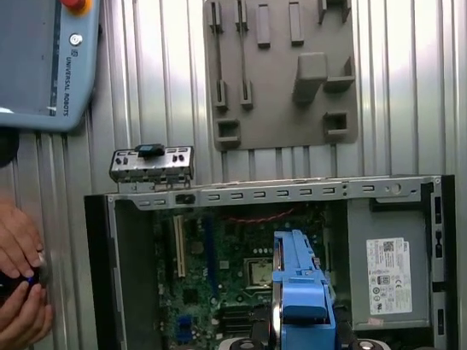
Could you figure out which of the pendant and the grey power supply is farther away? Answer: pendant
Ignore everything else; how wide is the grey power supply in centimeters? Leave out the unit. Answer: 7.7
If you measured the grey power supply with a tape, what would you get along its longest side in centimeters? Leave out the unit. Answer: 11.9
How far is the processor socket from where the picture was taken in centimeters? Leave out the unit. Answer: 48.2
